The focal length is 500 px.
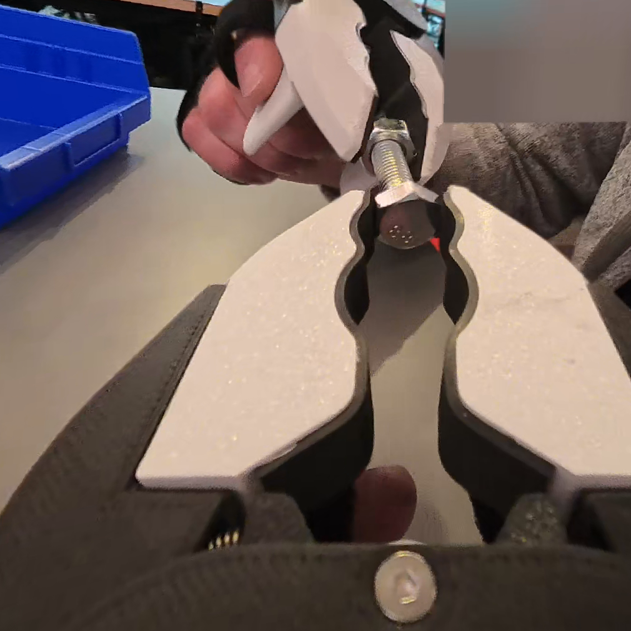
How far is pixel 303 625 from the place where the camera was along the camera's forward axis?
0.173ft

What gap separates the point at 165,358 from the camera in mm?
86

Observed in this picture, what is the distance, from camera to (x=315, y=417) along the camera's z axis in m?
0.074

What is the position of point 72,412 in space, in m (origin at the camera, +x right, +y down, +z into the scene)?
(-0.105, 0.039, 0.264)

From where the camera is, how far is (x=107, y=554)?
0.214 feet

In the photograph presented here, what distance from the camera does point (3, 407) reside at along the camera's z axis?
0.264 m

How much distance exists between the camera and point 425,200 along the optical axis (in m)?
0.118

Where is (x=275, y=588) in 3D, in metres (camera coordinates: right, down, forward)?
(-0.003, 0.025, 0.055)

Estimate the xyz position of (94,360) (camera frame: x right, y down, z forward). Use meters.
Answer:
(-0.107, 0.017, 0.290)

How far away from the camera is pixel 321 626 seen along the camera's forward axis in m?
0.052

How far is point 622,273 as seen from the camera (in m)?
0.300

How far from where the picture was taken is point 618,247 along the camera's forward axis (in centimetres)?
30.7
